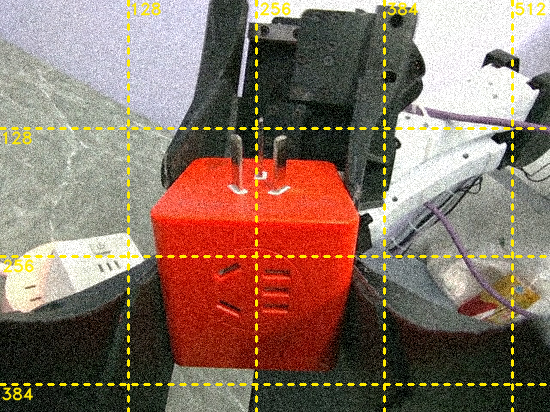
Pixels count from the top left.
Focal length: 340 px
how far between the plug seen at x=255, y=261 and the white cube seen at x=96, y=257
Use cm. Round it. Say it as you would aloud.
twenty-one centimetres
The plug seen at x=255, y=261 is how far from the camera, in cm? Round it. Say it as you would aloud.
nine centimetres
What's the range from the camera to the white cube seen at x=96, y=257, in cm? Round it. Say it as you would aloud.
twenty-six centimetres
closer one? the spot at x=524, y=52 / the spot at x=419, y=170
the spot at x=419, y=170
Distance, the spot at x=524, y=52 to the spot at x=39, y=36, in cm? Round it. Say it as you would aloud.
eighty-eight centimetres
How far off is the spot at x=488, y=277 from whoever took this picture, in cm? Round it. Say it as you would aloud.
sixty-eight centimetres
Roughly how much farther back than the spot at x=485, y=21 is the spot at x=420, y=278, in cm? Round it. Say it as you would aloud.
seventeen centimetres
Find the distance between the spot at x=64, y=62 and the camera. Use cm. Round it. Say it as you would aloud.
sixty-three centimetres
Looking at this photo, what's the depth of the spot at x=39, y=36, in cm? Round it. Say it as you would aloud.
sixty-one centimetres
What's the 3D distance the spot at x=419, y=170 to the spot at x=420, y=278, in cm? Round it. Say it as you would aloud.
forty-three centimetres
